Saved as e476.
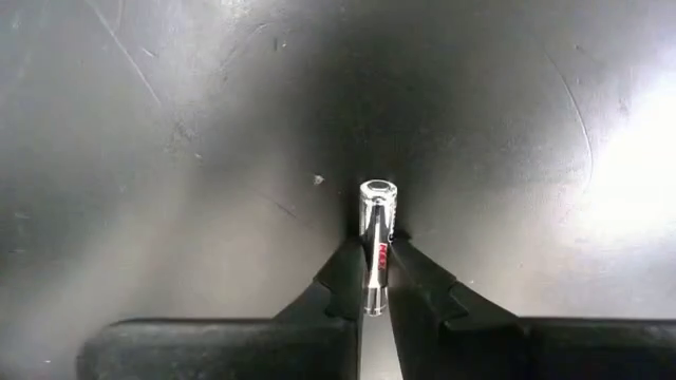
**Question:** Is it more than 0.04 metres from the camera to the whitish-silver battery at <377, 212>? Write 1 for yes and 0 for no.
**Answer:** 1

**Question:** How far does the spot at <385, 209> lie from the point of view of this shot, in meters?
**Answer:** 0.093 metres

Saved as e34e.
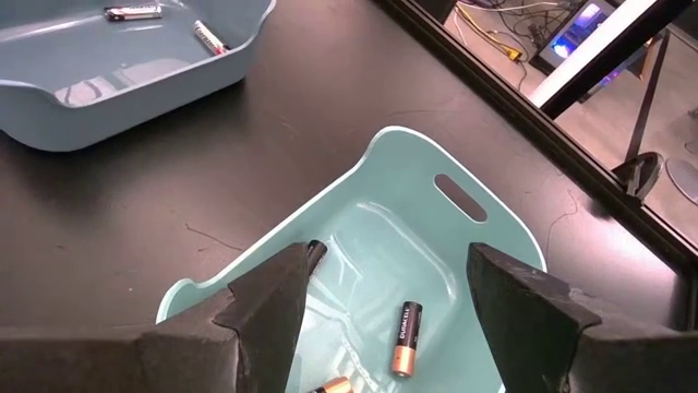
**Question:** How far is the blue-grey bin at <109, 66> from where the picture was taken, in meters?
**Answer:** 0.303 metres

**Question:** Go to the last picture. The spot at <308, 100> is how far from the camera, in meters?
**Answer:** 0.367 metres

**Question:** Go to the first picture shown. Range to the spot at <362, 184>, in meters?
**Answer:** 0.095 metres

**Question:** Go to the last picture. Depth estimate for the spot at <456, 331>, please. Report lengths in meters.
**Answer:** 0.290 metres

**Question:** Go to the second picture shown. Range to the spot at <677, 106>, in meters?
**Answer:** 2.965 metres

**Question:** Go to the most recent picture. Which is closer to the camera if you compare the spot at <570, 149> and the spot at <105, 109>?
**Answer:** the spot at <105, 109>

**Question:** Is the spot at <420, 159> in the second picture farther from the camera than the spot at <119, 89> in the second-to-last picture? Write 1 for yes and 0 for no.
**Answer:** 1

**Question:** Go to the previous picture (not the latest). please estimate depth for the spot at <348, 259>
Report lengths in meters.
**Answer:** 0.085 metres

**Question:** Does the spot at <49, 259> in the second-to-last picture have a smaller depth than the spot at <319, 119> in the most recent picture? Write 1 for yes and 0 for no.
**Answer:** 1

